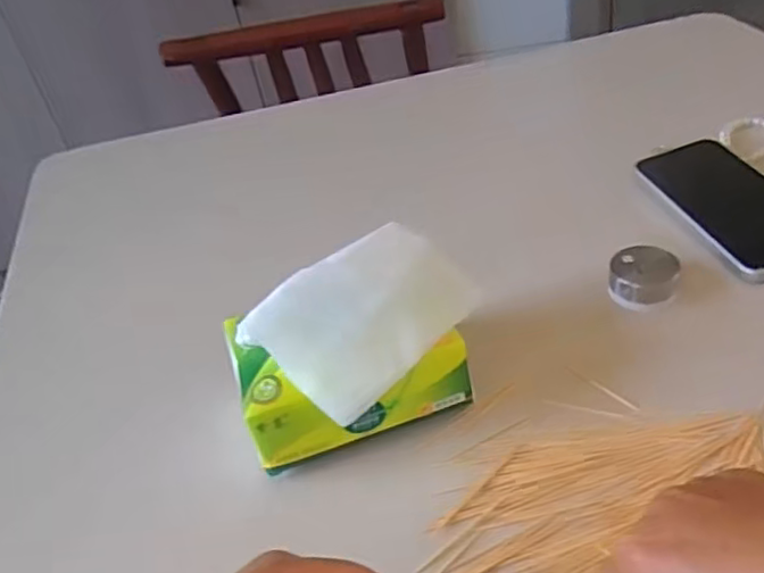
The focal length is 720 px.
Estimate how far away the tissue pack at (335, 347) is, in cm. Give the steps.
Edge pixels: (237, 384), (478, 297)
Actual size: about 14.2 cm
Apparent size = sqrt((478 - 237)^2 + (384 - 297)^2) = 256 px
Distance from the camera = focal length * actual size / apparent size = 720 * 14.2 / 256 = 39.9 cm
